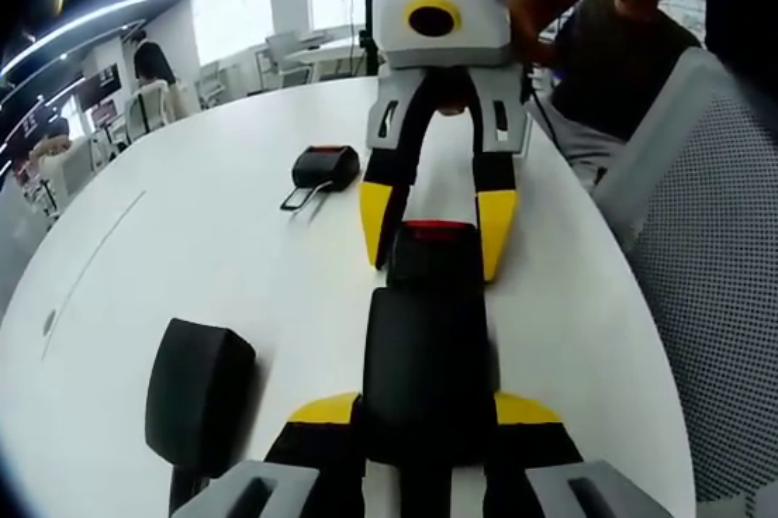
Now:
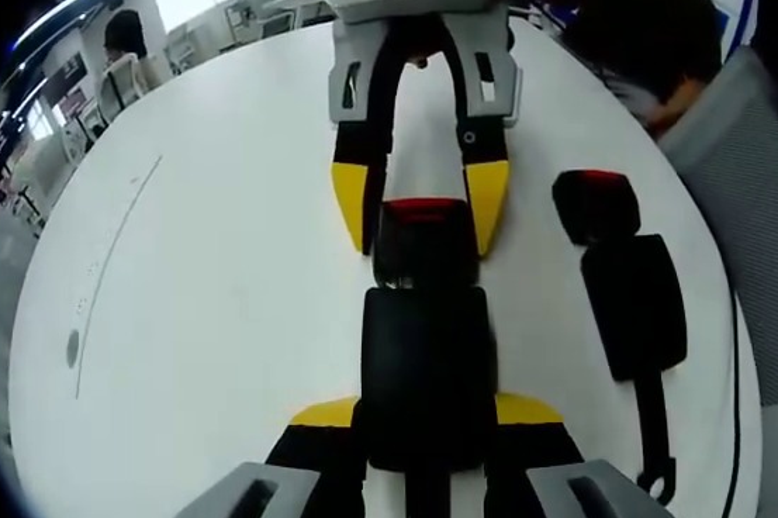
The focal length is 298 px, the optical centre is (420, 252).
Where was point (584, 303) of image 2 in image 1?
hidden
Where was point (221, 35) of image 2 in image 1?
[250, 79]
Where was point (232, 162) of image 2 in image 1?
[179, 205]
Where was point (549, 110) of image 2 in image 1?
[452, 165]
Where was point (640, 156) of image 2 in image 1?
[553, 207]
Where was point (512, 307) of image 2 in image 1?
[297, 353]
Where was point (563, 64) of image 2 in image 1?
hidden
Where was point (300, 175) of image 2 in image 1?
[210, 221]
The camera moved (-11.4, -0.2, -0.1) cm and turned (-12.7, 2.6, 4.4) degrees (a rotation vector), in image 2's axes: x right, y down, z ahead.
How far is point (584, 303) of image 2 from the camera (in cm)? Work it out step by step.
In image 1: hidden, so can't triangulate
Depth by eye ≈ 14.3 cm
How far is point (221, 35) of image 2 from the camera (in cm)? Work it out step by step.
In image 1: (250, 79)
Lens distortion: too large to triangulate
Depth by eye ≈ 267.2 cm
